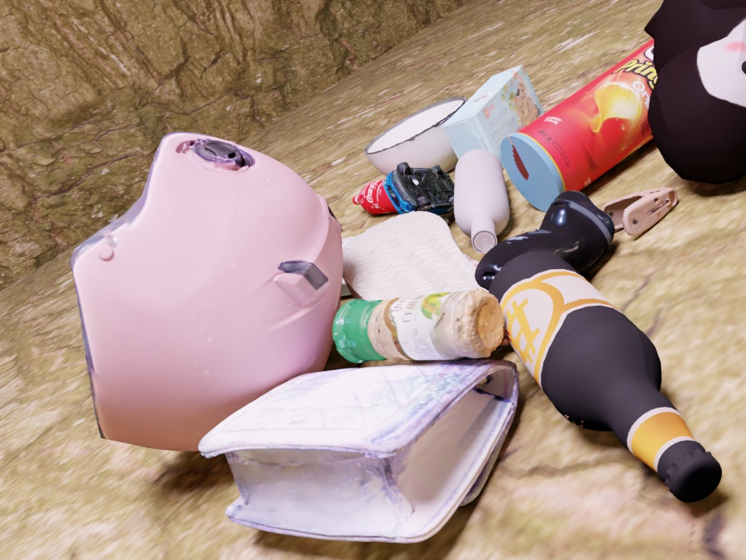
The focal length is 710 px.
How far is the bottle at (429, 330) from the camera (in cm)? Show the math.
Edges: (332, 335), (503, 320)
Actual span across the line of sight ≈ 10.3 cm
Span in the image = √((503 - 332)² + (335 - 320)²) = 172 px
Depth = focal length × actual span / span in the image = 710 × 10.3 / 172 = 42.5 cm
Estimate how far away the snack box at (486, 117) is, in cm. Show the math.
Edges: (530, 80), (456, 156)
Actual span across the line of sight ≈ 13.2 cm
Span in the image = √((530 - 456)² + (156 - 80)²) = 106 px
Depth = focal length × actual span / span in the image = 710 × 13.2 / 106 = 88.4 cm
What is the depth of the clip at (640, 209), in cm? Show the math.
Edges: (614, 227), (675, 191)
Actual span across the line of sight ≈ 5.4 cm
Span in the image = √((675 - 614)² + (227 - 191)²) = 71 px
Depth = focal length × actual span / span in the image = 710 × 5.4 / 71 = 54.0 cm
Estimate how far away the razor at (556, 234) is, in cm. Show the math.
Edges: (481, 287), (590, 200)
Actual span across the line of sight ≈ 9.8 cm
Span in the image = √((590 - 481)² + (287 - 200)²) = 139 px
Depth = focal length × actual span / span in the image = 710 × 9.8 / 139 = 50.1 cm
